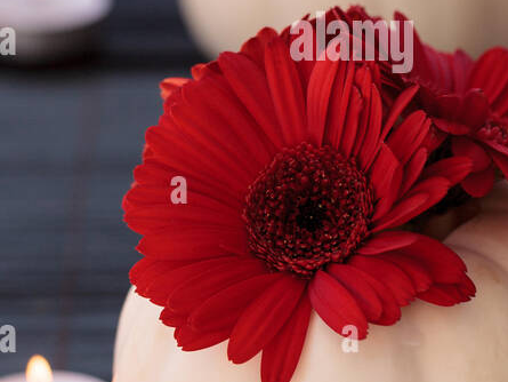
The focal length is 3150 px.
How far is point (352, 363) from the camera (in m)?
0.68
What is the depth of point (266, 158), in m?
0.69
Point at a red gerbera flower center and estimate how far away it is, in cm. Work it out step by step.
Location: (307, 209)
Edge pixels: (258, 257), (354, 164)
Apparent size = √((354 − 258)² + (257 − 164)²) = 134 px
Real size ≈ 2.9 cm
Distance = focal length × real size / apparent size = 3150 × 2.9 / 134 = 68.2 cm
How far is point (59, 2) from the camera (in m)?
1.00
